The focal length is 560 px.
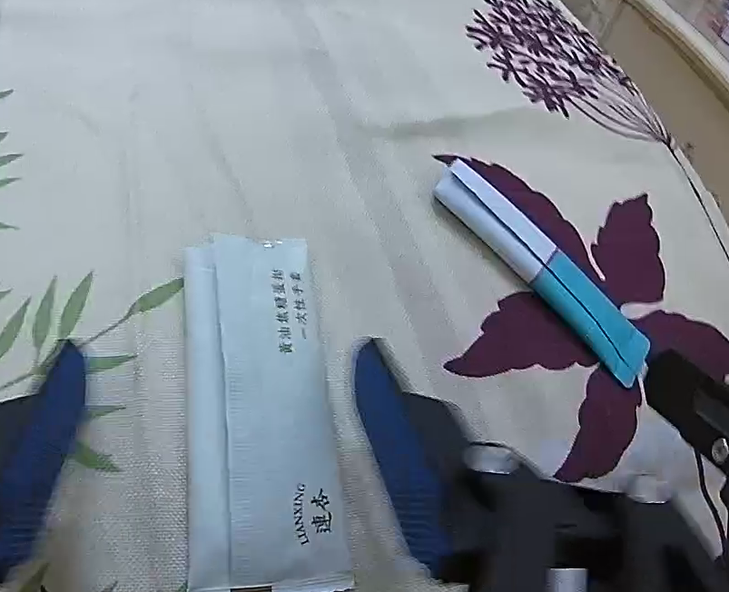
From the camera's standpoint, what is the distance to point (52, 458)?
8.1 cm

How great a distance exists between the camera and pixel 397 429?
0.101 metres

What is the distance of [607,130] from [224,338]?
199 millimetres

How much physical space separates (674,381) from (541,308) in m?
0.052

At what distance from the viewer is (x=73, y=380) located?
0.328ft

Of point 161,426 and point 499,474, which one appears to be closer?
point 499,474

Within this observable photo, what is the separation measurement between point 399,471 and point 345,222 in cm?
9.1

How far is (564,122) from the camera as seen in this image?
0.229 metres

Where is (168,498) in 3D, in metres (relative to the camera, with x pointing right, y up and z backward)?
(-0.041, -0.046, -0.114)

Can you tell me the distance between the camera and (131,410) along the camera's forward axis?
12.1 centimetres

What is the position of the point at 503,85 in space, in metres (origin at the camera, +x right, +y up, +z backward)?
(0.065, 0.088, -0.230)

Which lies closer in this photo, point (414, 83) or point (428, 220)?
point (428, 220)

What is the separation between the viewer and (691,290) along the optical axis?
0.202 meters

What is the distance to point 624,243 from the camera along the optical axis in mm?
203

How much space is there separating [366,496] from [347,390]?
0.028 meters

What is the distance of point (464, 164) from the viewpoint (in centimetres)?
18.6

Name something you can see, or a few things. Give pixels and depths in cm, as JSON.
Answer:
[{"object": "pale green sachet", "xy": [262, 426], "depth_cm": 13.0}]
